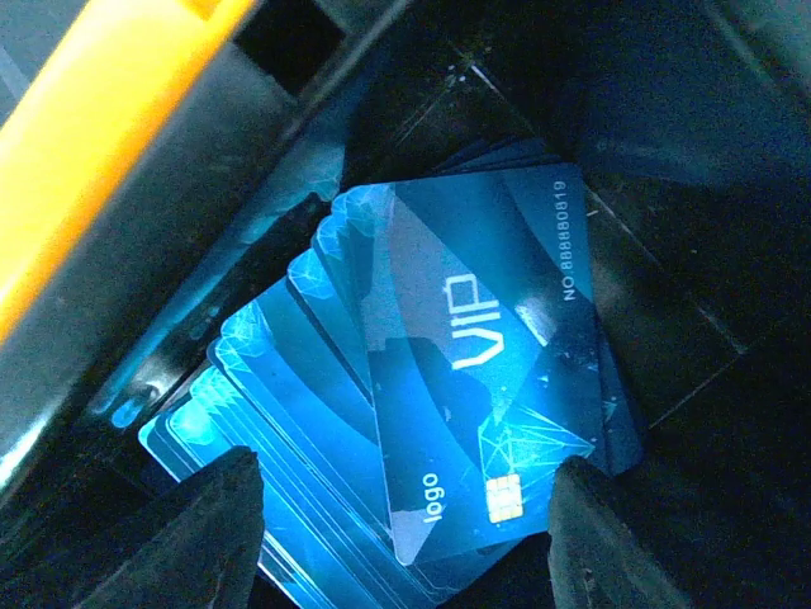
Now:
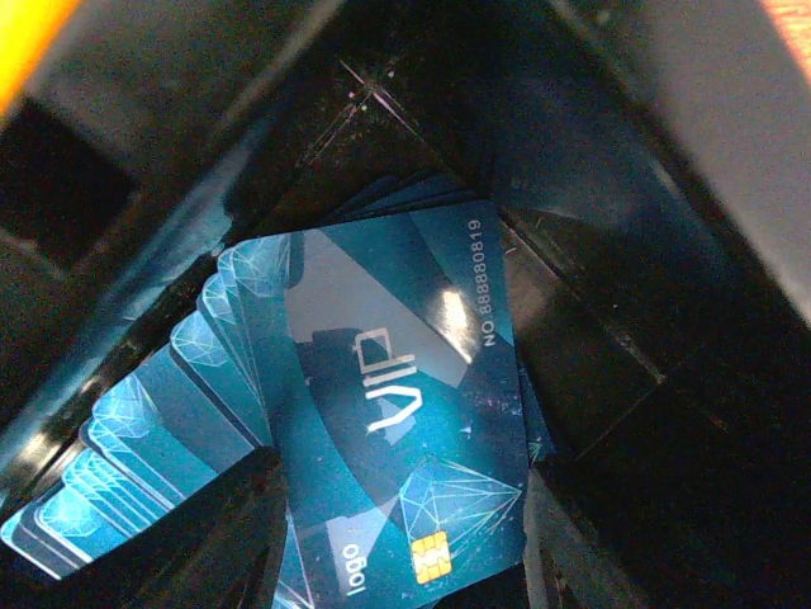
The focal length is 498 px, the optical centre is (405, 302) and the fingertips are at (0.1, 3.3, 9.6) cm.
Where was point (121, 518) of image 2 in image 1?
[232, 432]
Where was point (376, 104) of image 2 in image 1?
[474, 76]
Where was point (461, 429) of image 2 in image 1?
[539, 377]
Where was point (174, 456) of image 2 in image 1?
[283, 377]
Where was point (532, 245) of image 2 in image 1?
[614, 209]
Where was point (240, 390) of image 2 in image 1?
[342, 321]
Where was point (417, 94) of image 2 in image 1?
[514, 60]
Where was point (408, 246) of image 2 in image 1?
[498, 201]
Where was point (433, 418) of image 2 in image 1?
[513, 363]
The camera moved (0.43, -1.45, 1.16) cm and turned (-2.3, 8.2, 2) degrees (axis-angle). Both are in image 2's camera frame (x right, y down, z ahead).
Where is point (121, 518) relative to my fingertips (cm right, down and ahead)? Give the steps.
Same point in image 1: (232, 432)
Lens distortion: small
Corrected for the turn = (232, 432) rotated by (2.3, -8.2, -2) degrees = (154, 426)
Disparity in y = 426 - 518 = -92 px
Pixels from centre = 426 - 302 = 124 px
Depth = (focal length · move down - pixels from centre · move ahead) / disparity = (498 · (-1.45) - 124 · 1.16) / (-92) = (-722.1 - 143.84) / (-92) = -865.94 / (-92) = 9.4 cm
Right of the camera = (x - centre x) · depth / focal length = (121 - 405) · 9.4 / 498 = -5.4 cm
Down from the camera = (y - centre y) · depth / focal length = (518 - 302) · 9.4 / 498 = 4.1 cm
Offset = (right, down, depth) - fingertips = (-5.4, 4.1, 9.4) - (0.1, 3.3, 9.6) = (-5.5, 0.8, -0.2) cm
Between the fingers? no
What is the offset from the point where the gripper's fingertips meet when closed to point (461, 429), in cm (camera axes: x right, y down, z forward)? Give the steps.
Same point in image 1: (539, 377)
Lens distortion: small
Corrected for the turn = (539, 377) rotated by (2.3, -8.2, -2) degrees = (467, 352)
Disparity in y = 352 - 429 = -77 px
Pixels from centre = 352 - 302 = 50 px
Depth = (focal length · move down - pixels from centre · move ahead) / disparity = (498 · (-1.45) - 50 · 1.16) / (-77) = (-722.1 - 58) / (-77) = -780.1 / (-77) = 10.1 cm
Right of the camera = (x - centre x) · depth / focal length = (461 - 405) · 10.1 / 498 = 1.1 cm
Down from the camera = (y - centre y) · depth / focal length = (429 - 302) · 10.1 / 498 = 2.6 cm
Offset = (right, down, depth) - fingertips = (1.1, 2.6, 10.1) - (0.1, 3.3, 9.6) = (1.0, -0.7, 0.5) cm
Between the fingers? maybe
